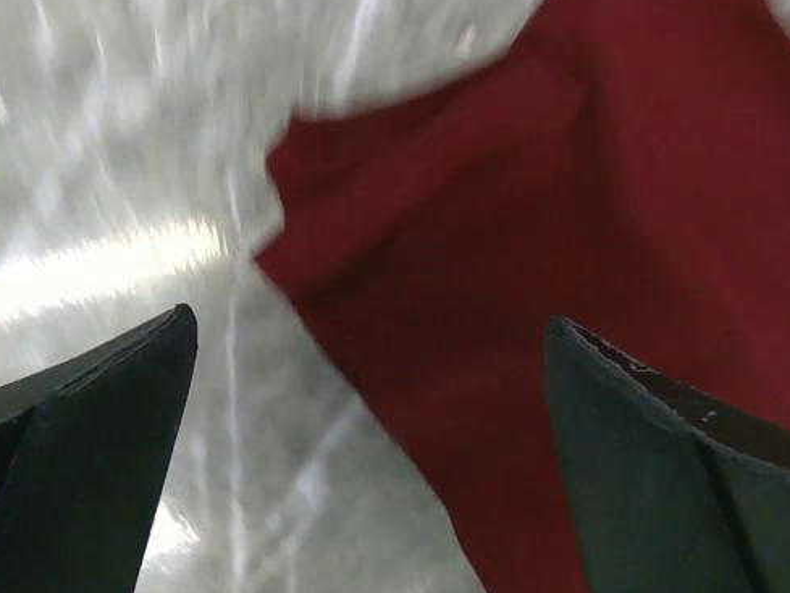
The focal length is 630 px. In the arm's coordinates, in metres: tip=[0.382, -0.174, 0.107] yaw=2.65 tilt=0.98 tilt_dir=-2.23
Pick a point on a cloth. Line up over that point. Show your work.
Cloth: pixel (650, 176)
Where the gripper would land: (319, 317)
Gap right in the image: about 0.136 m
Gap up in the image: about 0.060 m
Image right, in the arm's axes = (cos(yaw), sin(yaw)) = (cos(2.65), sin(2.65)) = (-0.882, 0.472)
Image up, in the arm's axes = (-sin(yaw), cos(yaw)) = (-0.472, -0.882)
Move = gap right * image right + gap up * image up = 0.136 * (-0.882, 0.472) + 0.060 * (-0.472, -0.882) = (-0.148, 0.011) m
New position = tip + move = (0.382, -0.174) + (-0.148, 0.011) = (0.234, -0.163) m
Length of the move = sqrt((-0.148)^2 + 0.011^2) = 0.148 m
Lined up before moving (within 0.02 m)? 0.148 >= 0.02, so no
